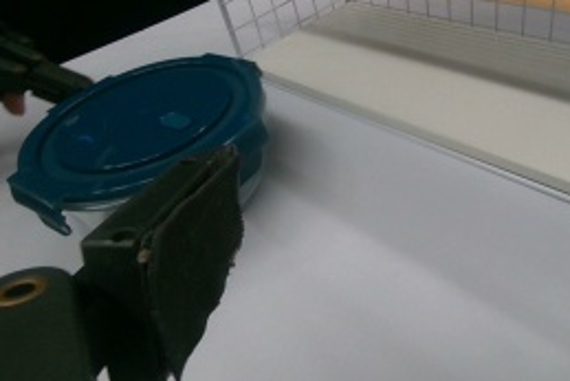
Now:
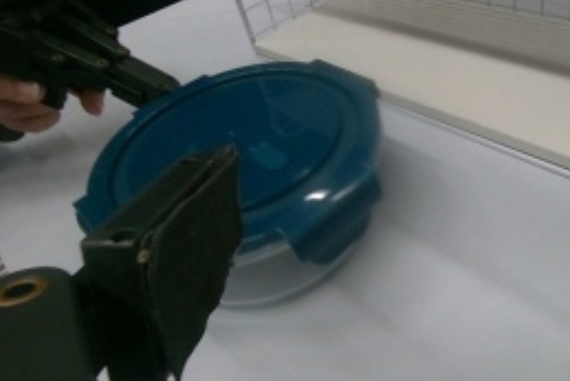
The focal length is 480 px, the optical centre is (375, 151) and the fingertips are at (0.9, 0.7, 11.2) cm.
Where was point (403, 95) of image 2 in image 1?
[389, 114]
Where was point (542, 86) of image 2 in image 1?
[523, 106]
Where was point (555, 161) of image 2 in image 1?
[536, 179]
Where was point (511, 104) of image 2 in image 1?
[494, 123]
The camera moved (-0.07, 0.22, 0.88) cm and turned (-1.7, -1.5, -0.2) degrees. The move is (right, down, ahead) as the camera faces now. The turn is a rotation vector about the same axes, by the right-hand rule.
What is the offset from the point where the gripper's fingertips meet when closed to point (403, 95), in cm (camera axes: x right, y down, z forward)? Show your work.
Same point in image 1: (389, 114)
Lens distortion: small
Corrected for the turn = (389, 114) rotated by (1.7, 1.5, 0.2) degrees = (402, 100)
Shift in y = 100 - 95 = 5 px, too small to triangulate
Estimated depth ≈ 34.7 cm
Right of the camera = (x - centre x) * depth / focal length = (403 - 375) * 34.7 / 480 = 2.0 cm
Down from the camera = (y - centre y) * depth / focal length = (95 - 151) * 34.7 / 480 = -4.0 cm
From the fingertips = (right, down, depth) - fingertips = (2.0, -4.0, 34.7) - (0.9, 0.7, 11.2) = (1.1, -4.7, 23.5) cm
If I closed now, would that point be between the fingertips? no
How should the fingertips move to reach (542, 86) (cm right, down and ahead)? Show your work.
Same point in image 1: (523, 106)
Lens distortion: small
Corrected for the turn = (523, 106) rotated by (1.7, 1.5, 0.2) degrees = (538, 92)
Shift in y = 92 - 86 = 6 px, too small to triangulate
Estimated depth ≈ 32.8 cm
Right of the camera = (x - centre x) * depth / focal length = (542 - 375) * 32.8 / 480 = 11.4 cm
Down from the camera = (y - centre y) * depth / focal length = (86 - 151) * 32.8 / 480 = -4.4 cm
From the fingertips = (right, down, depth) - fingertips = (11.4, -4.4, 32.8) - (0.9, 0.7, 11.2) = (10.5, -5.1, 21.6) cm
If I closed now, would that point be between the fingertips? no
